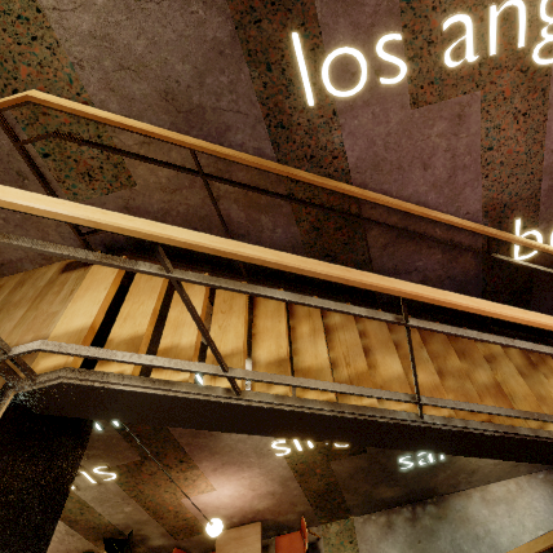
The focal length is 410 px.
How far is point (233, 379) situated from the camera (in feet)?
7.60

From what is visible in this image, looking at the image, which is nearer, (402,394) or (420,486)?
(402,394)

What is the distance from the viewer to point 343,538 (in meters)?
5.91

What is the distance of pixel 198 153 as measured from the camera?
9.75 feet

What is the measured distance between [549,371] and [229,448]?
140 inches

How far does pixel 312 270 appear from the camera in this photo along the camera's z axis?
186cm

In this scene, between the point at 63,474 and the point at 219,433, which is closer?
the point at 63,474

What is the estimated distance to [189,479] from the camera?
207 inches

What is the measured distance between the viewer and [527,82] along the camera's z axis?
270 cm

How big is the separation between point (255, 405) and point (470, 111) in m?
2.47

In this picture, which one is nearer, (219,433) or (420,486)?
(219,433)

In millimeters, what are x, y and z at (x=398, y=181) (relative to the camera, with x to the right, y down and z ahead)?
(951, -729, 3100)

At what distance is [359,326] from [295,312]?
0.58 meters

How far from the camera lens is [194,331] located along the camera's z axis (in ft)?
9.02

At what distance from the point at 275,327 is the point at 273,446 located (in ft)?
8.20

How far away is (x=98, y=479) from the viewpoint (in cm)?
514

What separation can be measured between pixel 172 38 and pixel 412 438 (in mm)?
2920

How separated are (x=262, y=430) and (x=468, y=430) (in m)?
1.37

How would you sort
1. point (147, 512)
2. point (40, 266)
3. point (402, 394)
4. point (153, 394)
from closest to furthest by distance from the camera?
1. point (153, 394)
2. point (402, 394)
3. point (40, 266)
4. point (147, 512)

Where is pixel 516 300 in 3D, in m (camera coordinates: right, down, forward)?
(2.36, 0.24, 3.80)

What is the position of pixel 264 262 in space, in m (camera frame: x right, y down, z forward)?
(-0.04, -0.06, 1.83)

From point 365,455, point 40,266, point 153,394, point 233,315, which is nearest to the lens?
point 153,394

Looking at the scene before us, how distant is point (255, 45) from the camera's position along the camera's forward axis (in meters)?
2.60
